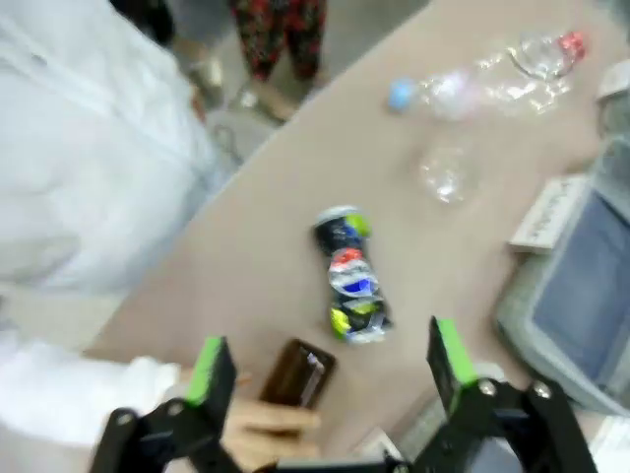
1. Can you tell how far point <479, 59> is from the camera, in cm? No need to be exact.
Maybe 44 centimetres.
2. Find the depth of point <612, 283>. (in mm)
Close to 354 millimetres.
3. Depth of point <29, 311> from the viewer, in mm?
Roughly 1281 millimetres.
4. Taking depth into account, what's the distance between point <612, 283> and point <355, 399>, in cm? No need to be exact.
37 centimetres or so.
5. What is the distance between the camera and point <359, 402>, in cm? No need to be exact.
Depth: 35 centimetres.
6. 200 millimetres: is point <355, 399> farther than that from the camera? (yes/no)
Yes.
